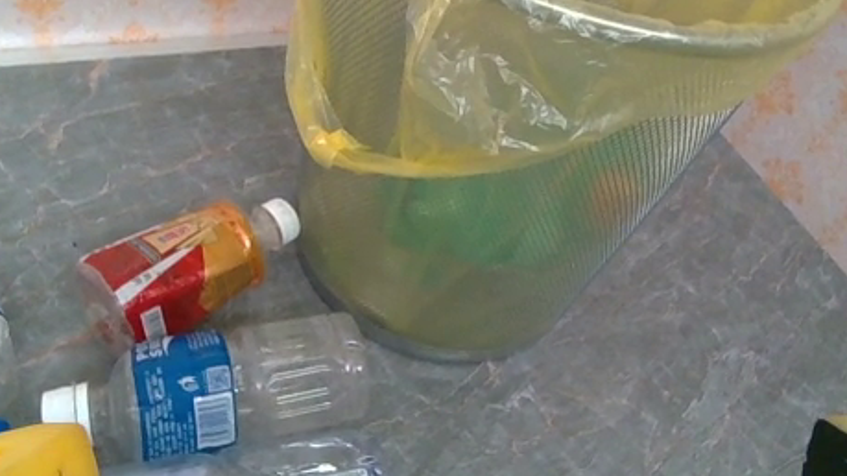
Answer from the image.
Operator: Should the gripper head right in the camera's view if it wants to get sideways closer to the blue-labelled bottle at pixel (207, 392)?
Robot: No.
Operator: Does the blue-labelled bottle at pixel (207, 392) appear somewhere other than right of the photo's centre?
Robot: Yes.
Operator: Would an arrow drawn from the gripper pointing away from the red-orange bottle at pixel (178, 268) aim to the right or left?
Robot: Right.
